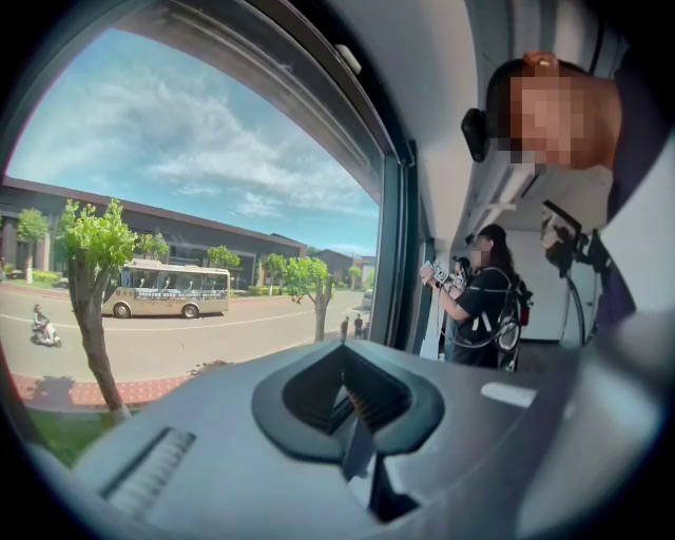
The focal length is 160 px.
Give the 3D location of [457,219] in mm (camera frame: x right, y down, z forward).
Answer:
(956, -377, 1092)

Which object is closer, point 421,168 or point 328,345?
point 328,345

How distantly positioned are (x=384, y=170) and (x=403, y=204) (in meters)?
0.16

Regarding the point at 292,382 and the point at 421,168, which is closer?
the point at 292,382

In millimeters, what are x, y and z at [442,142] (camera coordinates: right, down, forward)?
(397, -474, 457)

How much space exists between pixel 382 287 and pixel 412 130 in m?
0.57

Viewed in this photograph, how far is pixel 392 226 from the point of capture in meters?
0.51

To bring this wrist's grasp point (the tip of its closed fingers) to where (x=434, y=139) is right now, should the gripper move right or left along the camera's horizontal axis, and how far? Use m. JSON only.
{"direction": "right", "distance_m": 0.350}

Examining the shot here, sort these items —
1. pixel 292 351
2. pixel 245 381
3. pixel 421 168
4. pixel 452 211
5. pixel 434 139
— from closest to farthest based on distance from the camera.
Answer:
pixel 245 381 → pixel 292 351 → pixel 434 139 → pixel 421 168 → pixel 452 211

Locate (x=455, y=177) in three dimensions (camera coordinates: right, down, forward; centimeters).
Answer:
(58.0, -44.4, 63.3)

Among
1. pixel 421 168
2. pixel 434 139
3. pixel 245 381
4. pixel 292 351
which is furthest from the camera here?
pixel 421 168

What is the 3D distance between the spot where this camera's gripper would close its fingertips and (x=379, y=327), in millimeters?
442

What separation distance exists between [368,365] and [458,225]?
5.176 ft

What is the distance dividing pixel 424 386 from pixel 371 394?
37 millimetres

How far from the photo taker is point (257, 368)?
0.07 meters

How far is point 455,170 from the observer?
58.3cm

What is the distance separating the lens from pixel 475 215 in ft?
4.25

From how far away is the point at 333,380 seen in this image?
0.298 feet

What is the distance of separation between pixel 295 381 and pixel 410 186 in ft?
2.05

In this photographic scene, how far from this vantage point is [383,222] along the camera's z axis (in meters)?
0.52

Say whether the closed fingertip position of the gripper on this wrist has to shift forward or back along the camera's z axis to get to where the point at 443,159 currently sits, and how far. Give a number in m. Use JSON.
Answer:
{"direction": "forward", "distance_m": 0.433}

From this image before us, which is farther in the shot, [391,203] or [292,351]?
[391,203]

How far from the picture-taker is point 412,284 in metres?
0.50

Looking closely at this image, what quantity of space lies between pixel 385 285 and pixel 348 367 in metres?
0.44

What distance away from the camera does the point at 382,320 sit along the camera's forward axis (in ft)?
1.65

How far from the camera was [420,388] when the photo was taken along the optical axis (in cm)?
5.3

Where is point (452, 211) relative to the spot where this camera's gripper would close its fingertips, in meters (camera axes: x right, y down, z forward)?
(0.819, -0.453, 0.871)
